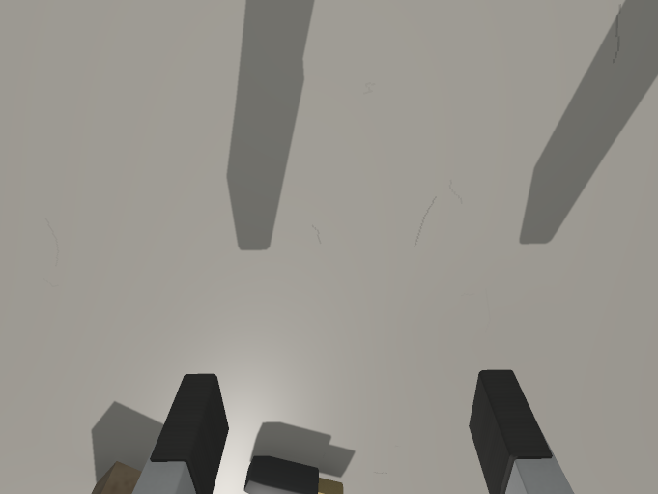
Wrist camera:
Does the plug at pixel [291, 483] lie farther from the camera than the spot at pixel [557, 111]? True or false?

True.

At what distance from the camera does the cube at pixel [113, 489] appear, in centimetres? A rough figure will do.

18 cm.

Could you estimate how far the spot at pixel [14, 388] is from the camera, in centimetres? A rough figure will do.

16 cm.

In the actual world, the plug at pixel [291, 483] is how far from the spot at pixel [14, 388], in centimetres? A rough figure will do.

11 cm.

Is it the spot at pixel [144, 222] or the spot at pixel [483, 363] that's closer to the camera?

The spot at pixel [144, 222].

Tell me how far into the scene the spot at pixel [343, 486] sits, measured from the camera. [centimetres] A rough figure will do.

19 cm.

